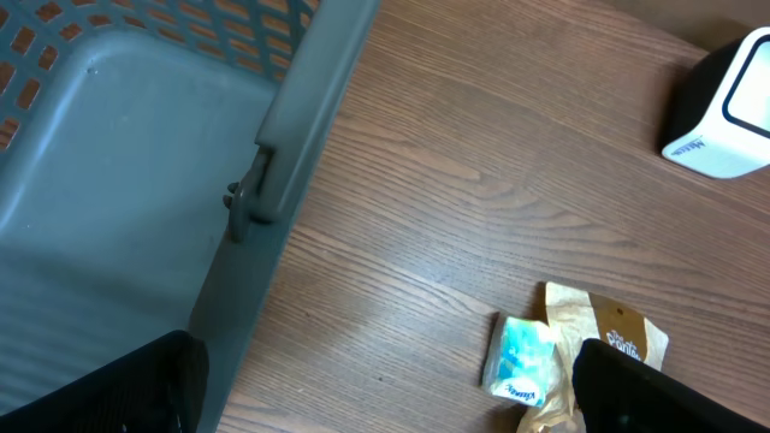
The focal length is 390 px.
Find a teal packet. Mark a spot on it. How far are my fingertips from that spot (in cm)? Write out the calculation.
Where the fingertips would meet: at (382, 356), depth: about 9.5 cm
Teal packet: at (520, 355), depth: about 35.2 cm
Forward = object depth - fingertip depth = 35.2 - 9.5 = 25.7 cm
Right of the fingertips: about 12.2 cm
Down from the fingertips: about 9.1 cm
Total distance = sqrt(forward^2 + right^2 + down^2) = sqrt(25.7^2 + 12.2^2 + 9.1^2) = 29.9 cm
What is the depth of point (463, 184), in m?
0.401
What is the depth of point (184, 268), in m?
0.332
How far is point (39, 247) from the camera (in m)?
0.319
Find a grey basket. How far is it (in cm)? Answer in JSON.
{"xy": [148, 83], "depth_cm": 34.8}
